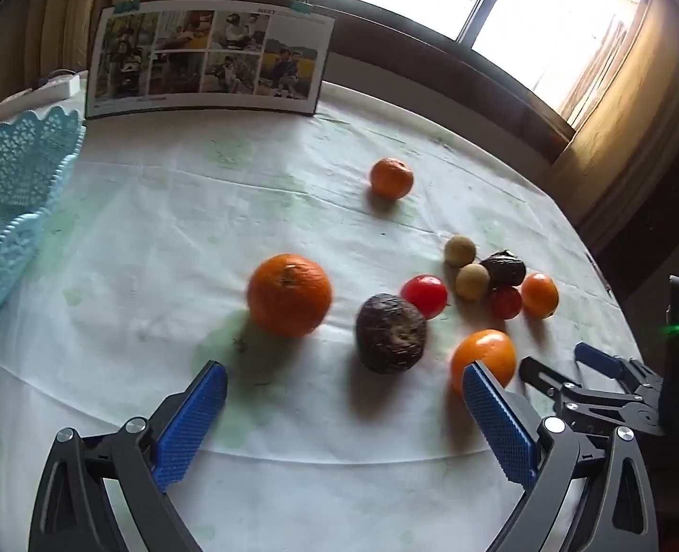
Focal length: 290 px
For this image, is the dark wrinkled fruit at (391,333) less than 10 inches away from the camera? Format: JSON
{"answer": true}
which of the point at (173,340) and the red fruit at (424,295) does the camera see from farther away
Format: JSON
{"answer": "red fruit at (424,295)"}
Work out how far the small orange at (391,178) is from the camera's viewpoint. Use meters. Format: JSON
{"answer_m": 0.236}
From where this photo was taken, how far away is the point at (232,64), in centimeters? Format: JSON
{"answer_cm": 25.3}
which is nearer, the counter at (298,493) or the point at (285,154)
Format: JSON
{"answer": "counter at (298,493)"}
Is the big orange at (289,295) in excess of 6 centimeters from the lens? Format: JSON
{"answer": true}
